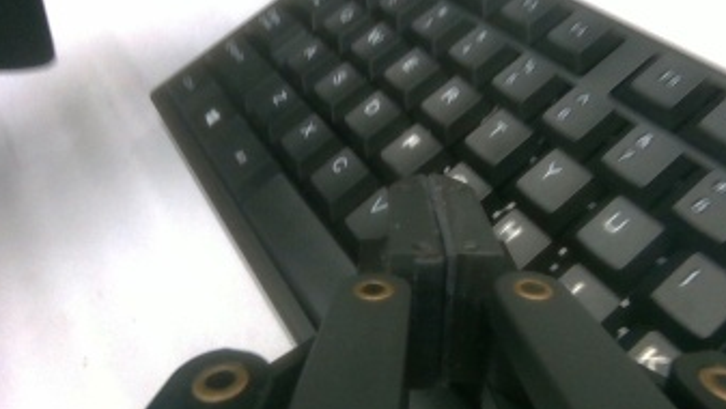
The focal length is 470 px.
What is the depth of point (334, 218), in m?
0.127
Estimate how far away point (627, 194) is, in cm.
11.0
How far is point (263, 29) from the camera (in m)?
0.177
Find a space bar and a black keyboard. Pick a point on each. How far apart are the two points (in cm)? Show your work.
Space bar: pixel (313, 263), depth ≈ 12.2 cm
Black keyboard: pixel (421, 65), depth ≈ 14.5 cm
Offset across the image ≈ 6.5 cm
Depth offset = 14.5 − 12.2 = 2.3 cm
Distance = √(offset across the image² + depth offset²) = √(6.5² + 2.3²) = 6.9 cm
